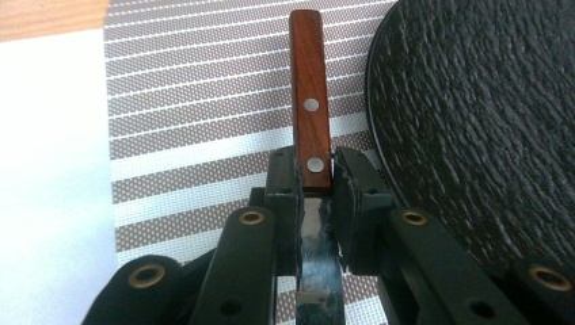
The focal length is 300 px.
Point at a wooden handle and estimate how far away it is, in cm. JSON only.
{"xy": [312, 138], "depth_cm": 9.9}
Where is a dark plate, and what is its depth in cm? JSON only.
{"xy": [469, 77], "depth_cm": 16.2}
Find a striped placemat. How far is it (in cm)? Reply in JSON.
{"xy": [198, 52], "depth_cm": 17.3}
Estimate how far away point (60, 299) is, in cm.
12.3
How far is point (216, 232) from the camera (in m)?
0.137
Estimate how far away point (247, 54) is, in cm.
17.4
